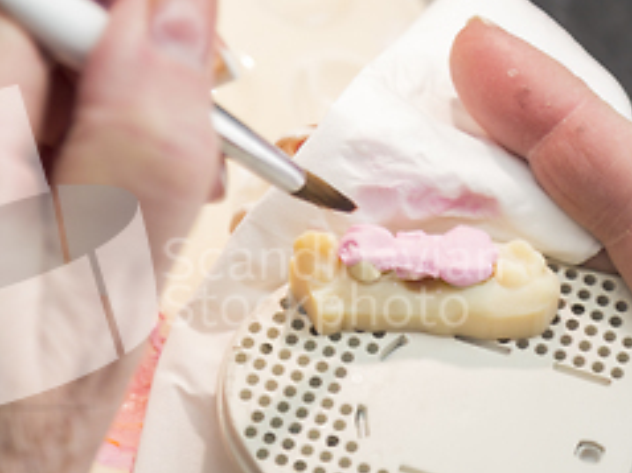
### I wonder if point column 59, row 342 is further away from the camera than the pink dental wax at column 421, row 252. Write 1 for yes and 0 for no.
0

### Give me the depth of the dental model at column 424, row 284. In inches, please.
That's 11.5 inches.

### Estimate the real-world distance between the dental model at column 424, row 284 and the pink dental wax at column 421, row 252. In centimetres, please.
Somewhere around 0.7 centimetres.

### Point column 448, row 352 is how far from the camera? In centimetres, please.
Maybe 29.4 centimetres.

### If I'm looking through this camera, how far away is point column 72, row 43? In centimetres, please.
22.6 centimetres from the camera.

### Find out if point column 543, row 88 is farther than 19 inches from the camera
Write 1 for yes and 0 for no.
0

